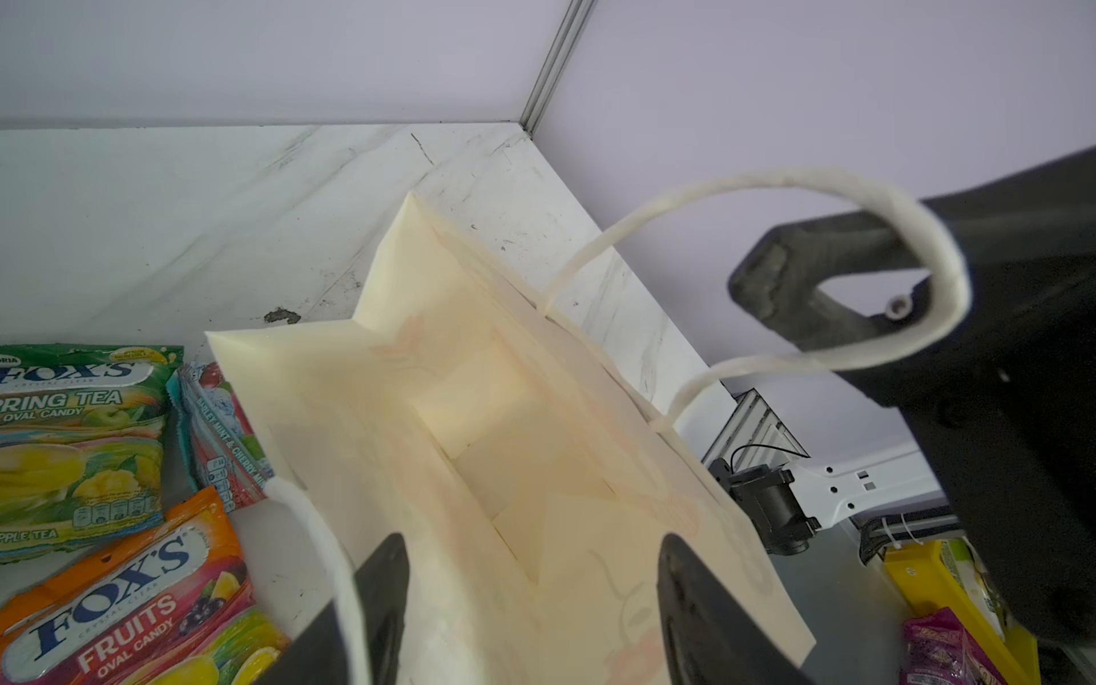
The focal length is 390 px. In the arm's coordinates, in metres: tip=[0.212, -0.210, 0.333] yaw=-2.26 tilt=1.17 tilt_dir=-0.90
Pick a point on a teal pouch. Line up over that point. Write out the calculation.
Teal pouch: pixel (222, 439)
Spot straight below the gripper: (365, 627)
Offset right in the image ≈ -0.142 m
Offset up in the image ≈ 0.114 m
Image right, in the arm's axes = (cos(yaw), sin(yaw)) = (cos(-2.26), sin(-2.26)) = (-0.636, -0.772)
Image up, in the arm's axes = (-sin(yaw), cos(yaw)) = (0.772, -0.636)
Move = offset right · image right + offset up · image up = -0.142 · (-0.636, -0.772) + 0.114 · (0.772, -0.636) = (0.178, 0.037) m
Goal = tip + move = (0.212, -0.210) + (0.178, 0.037) = (0.390, -0.173) m
Length of the move = √(0.178² + 0.037²) = 0.182 m
Lined up to begin with (within 0.02 m)? 0.182 ≥ 0.02, so no
